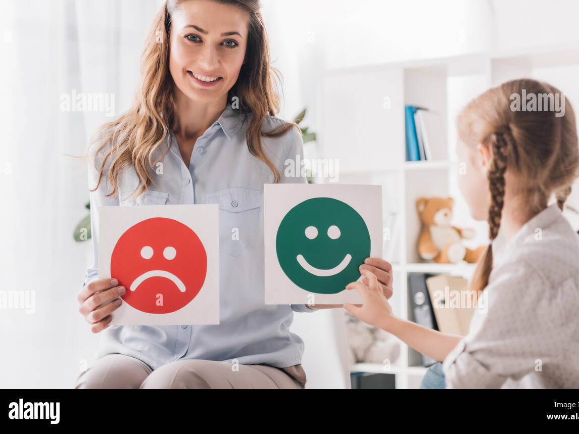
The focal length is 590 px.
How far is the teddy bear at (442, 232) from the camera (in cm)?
210.4
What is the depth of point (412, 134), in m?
2.12
